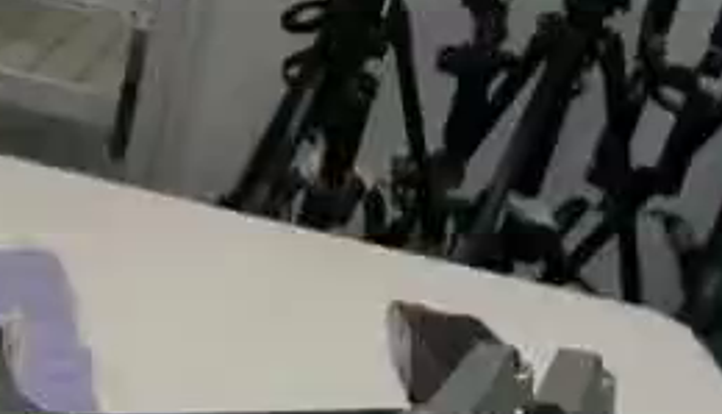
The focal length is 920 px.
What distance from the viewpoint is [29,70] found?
103.3cm

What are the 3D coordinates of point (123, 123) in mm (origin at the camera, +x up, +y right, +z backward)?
(84, -242, -909)

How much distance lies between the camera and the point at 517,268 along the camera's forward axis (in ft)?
4.28

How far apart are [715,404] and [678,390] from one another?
0.79 inches

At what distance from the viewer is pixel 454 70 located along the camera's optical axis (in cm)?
110.2

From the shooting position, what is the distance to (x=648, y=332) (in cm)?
67.2

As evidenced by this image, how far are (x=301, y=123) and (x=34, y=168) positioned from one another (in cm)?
51.1

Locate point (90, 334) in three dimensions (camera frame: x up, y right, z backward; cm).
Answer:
(-6.7, -14.1, -46.8)

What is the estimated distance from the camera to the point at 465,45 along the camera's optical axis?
1111mm

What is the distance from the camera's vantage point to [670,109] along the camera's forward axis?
1.36 metres

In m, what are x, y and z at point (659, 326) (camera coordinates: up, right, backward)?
(-0.080, 0.200, -0.688)

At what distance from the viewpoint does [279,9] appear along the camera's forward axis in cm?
148.0

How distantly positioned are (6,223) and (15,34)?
2.196ft

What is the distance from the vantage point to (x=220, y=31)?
1.46 metres

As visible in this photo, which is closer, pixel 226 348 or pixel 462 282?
pixel 226 348

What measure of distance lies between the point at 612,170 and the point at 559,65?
20.8 centimetres

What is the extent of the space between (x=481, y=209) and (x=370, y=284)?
0.60m

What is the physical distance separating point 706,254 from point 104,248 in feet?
2.94

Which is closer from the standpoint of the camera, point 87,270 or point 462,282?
point 87,270

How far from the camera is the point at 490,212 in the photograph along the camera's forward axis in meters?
1.20
